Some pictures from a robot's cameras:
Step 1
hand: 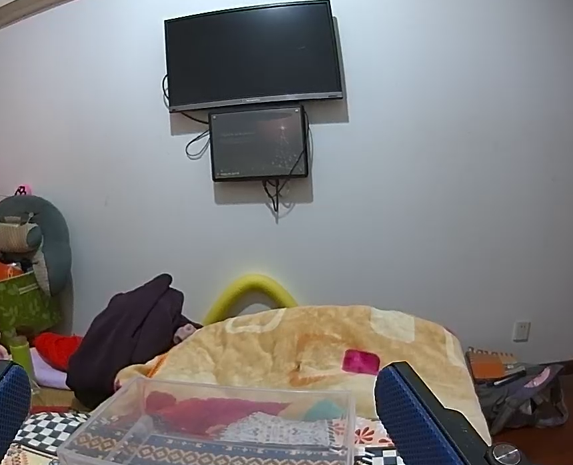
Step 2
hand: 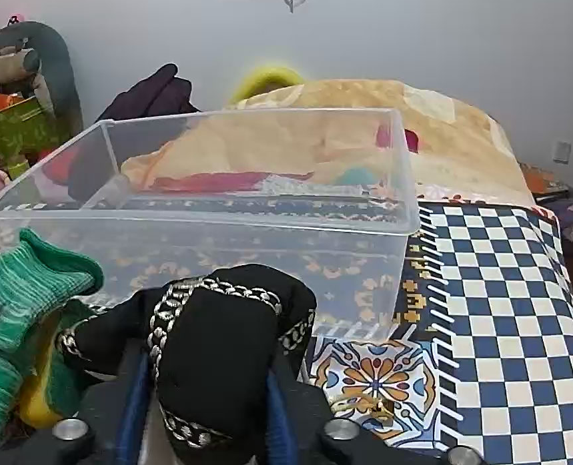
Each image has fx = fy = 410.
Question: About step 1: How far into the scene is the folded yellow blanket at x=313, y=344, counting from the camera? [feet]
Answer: about 3.1 ft

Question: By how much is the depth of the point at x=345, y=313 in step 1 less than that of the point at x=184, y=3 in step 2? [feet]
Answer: 1.4 ft

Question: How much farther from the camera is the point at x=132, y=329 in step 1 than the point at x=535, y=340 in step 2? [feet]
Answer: 2.7 ft

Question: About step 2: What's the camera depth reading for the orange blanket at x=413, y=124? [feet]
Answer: about 2.6 ft

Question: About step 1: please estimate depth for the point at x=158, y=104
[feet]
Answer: about 5.7 ft

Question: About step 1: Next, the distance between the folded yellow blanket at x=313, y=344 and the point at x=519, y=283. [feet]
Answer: about 4.2 ft

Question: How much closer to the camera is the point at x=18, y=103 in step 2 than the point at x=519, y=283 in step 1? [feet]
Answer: 1.0 ft

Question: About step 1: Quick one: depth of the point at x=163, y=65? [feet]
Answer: about 5.6 ft

